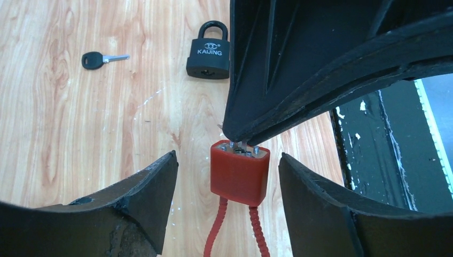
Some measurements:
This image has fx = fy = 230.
**Tell me the gap between the fingertips and the red square-bodied padlock. Answer in cm.**
2.3

**How far do the arm's fingertips sit from the key? Answer in cm.**
28.0

